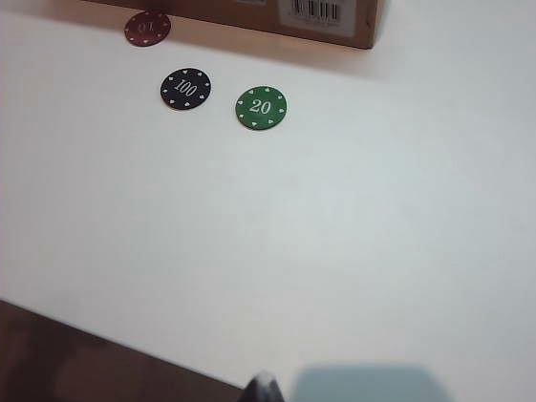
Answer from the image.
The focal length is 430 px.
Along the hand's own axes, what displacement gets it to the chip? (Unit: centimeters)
12.8 centimeters left, 2.2 centimeters up and 32.9 centimeters forward in the hand's frame.
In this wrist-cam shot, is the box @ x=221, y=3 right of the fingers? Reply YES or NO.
NO
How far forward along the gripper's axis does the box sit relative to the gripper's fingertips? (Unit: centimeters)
Roughly 31.7 centimeters.
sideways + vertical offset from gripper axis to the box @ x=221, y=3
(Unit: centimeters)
The sideways and vertical offset from the gripper's axis to the box @ x=221, y=3 is 6.3 centimeters left and 4.2 centimeters up.
